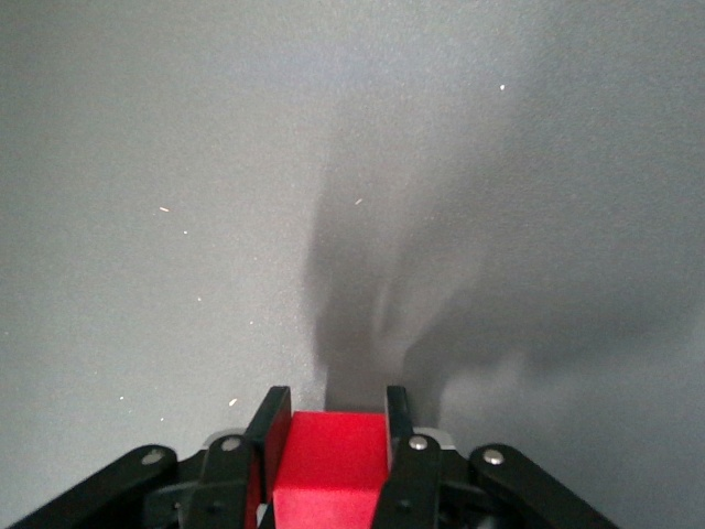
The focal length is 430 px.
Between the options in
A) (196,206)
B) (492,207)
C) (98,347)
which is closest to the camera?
(492,207)

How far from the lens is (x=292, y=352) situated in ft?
0.58

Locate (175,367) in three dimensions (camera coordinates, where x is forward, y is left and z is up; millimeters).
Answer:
(190, 81, -45)

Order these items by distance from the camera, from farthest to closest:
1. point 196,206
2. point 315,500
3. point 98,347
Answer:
point 98,347 → point 196,206 → point 315,500

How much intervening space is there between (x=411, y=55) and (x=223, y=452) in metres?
0.14

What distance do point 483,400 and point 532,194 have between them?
8.0cm

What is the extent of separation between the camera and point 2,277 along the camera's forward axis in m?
0.20

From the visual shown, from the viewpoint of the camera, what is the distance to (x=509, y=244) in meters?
0.15

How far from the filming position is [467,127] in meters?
0.14

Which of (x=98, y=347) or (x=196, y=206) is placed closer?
(x=196, y=206)

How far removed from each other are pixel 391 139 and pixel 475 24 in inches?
1.76

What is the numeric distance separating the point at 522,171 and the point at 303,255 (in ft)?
0.28

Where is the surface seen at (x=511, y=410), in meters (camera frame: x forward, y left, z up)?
(0.164, -0.060, -0.056)

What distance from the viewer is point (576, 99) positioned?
0.449 ft

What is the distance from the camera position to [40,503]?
0.743 feet

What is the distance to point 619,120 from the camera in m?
0.14

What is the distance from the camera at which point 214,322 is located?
0.594 feet

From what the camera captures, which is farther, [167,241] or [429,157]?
[167,241]

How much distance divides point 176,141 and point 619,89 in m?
0.16

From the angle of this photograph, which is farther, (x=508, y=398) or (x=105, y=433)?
(x=105, y=433)

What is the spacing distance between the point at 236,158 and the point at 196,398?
10.8cm

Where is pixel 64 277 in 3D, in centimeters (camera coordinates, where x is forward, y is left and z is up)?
(19.2, 13.2, -0.5)

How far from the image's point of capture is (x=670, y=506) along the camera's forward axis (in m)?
0.16
